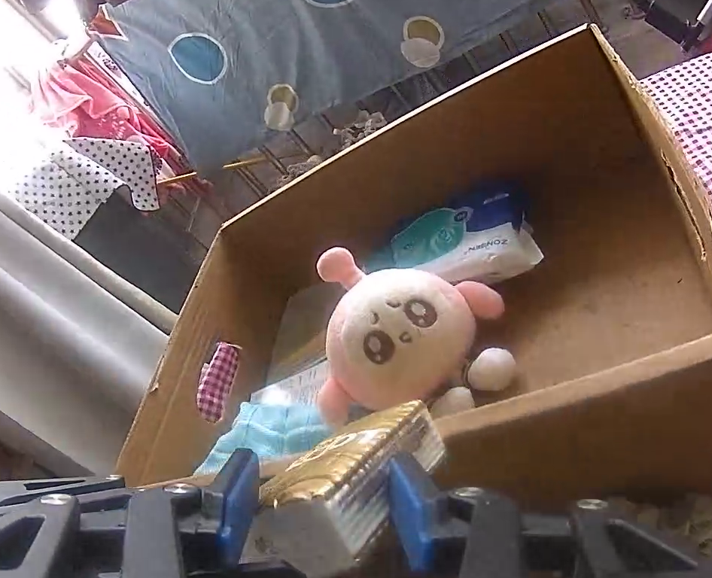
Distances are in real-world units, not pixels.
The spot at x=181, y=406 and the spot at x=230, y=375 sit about 6.1 cm from each other.
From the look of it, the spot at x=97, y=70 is 220.8 cm from the camera.
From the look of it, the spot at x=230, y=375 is 49.4 cm from the camera.
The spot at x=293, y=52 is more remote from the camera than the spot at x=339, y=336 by 150.4 cm.
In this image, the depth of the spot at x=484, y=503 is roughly 10.0 cm.
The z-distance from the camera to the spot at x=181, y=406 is 44.7 cm.
